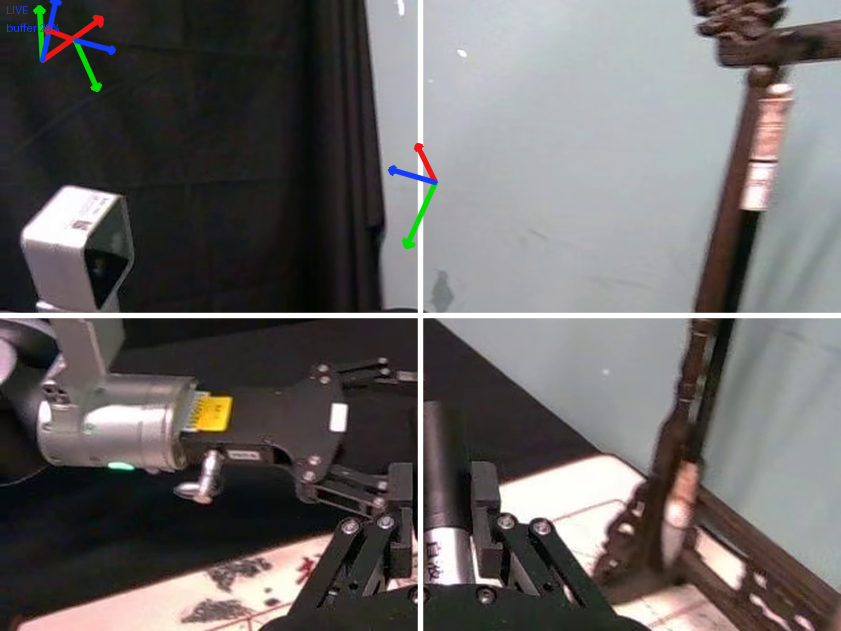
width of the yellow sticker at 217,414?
about 0.8 inches
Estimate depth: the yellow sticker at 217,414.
about 12.1 inches
